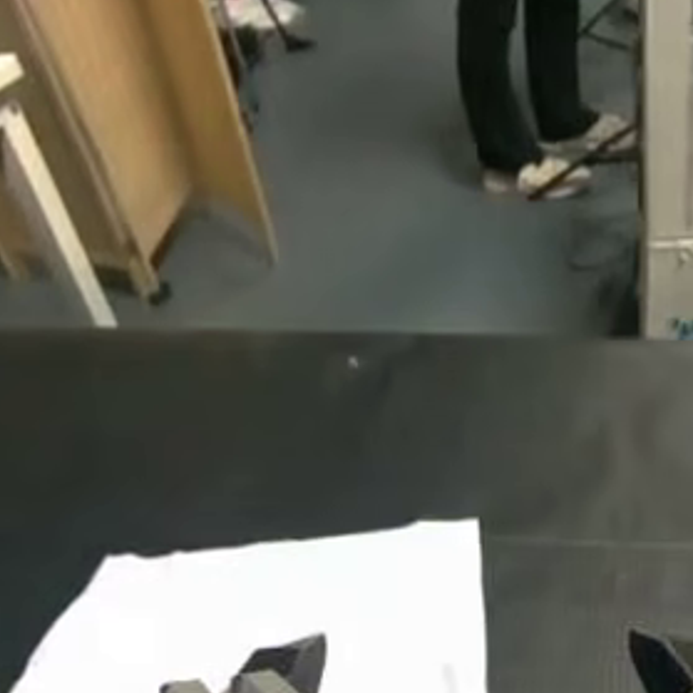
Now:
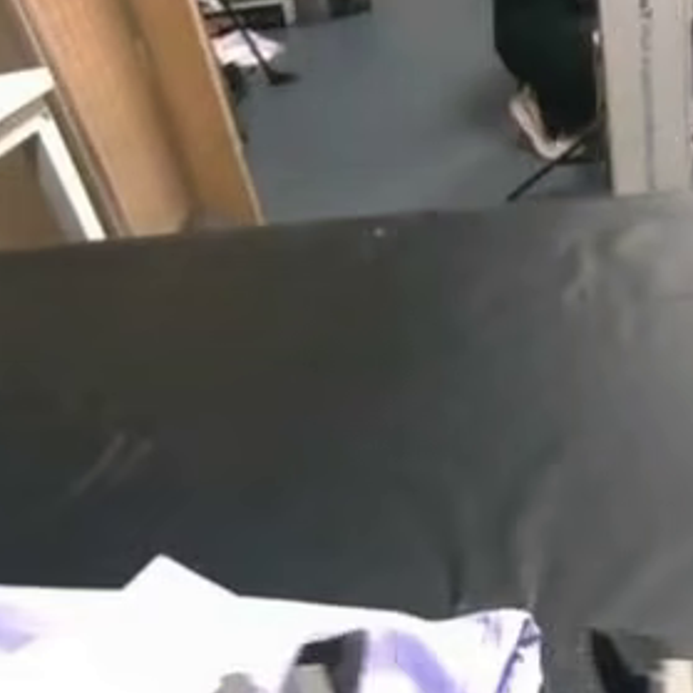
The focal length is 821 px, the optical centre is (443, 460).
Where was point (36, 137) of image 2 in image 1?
[0, 133]
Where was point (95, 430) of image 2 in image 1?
out of view
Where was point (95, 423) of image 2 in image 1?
out of view
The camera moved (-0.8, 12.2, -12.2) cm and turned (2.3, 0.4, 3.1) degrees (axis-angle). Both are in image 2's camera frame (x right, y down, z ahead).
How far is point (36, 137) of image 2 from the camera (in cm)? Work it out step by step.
Match in image 1: (0, 133)
Lens distortion: small
Without the rotation = (0, 133) rotated by (-2.3, -0.4, -3.1) degrees = (-17, 194)
Shift in y = 194 - 137 = 57 px
Pixels from centre = 194 - 460 = -266 px
Depth = (focal length * move down - pixels from centre * move ahead) / shift = (821 * 12.2 - (-266) * (-12.2)) / 57 = (10016.2 - 3245.2) / 57 = 6771 / 57 = 118.8 cm
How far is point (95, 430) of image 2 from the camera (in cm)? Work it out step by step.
Match in image 1: out of view, so can't triangulate
Depth by eye ~ 42.3 cm
